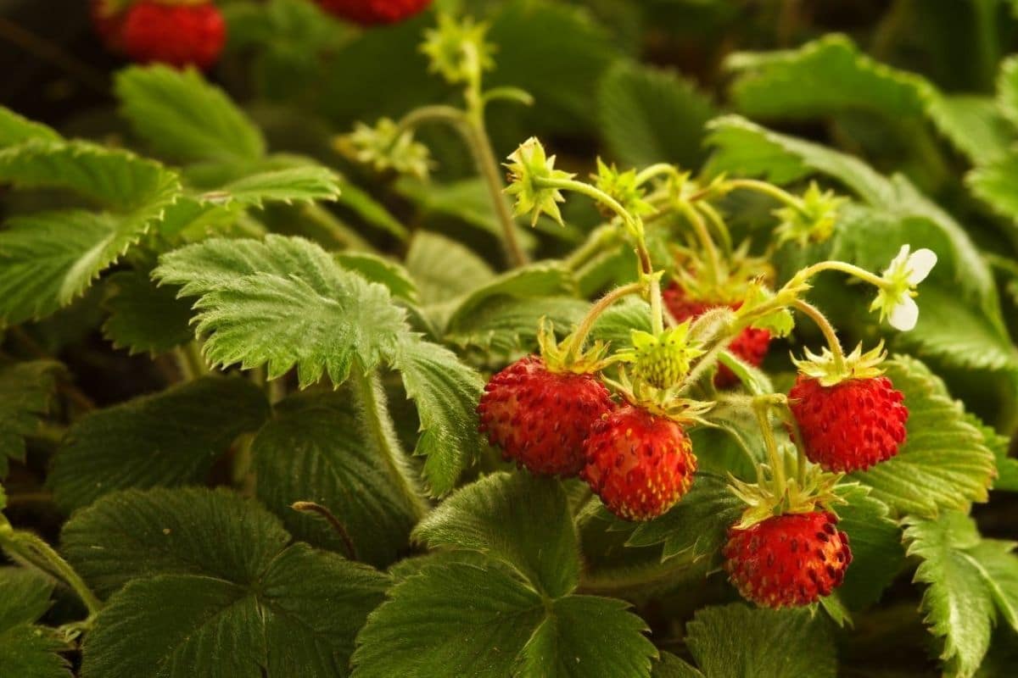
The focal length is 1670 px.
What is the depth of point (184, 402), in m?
0.193
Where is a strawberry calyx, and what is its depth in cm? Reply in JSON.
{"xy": [846, 365], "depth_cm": 16.1}
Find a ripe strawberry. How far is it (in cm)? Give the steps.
Position in the image: (541, 414)
Endpoints: (480, 401), (590, 427)
Span in the image = sqrt((590 - 480)**2 + (427 - 401)**2) = 113 px
Actual span ~ 1.1 cm
Depth = focal length * actual span / span in the image = 1670 * 1.1 / 113 = 16.3 cm
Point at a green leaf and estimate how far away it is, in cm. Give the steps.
Position in the image: (283, 308)
Endpoints: (153, 271), (395, 341)
Span in the image = sqrt((395 - 153)**2 + (341 - 271)**2) = 252 px
Actual span ~ 2.5 cm
Depth = focal length * actual span / span in the image = 1670 * 2.5 / 252 = 16.6 cm
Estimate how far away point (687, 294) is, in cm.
19.2
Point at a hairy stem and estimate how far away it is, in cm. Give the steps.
Position in the image: (386, 436)
Endpoints: (355, 367), (421, 516)
Span in the image = sqrt((421 - 355)**2 + (516 - 367)**2) = 163 px
Actual span ~ 1.7 cm
Depth = focal length * actual span / span in the image = 1670 * 1.7 / 163 = 17.4 cm
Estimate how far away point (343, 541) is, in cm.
18.1
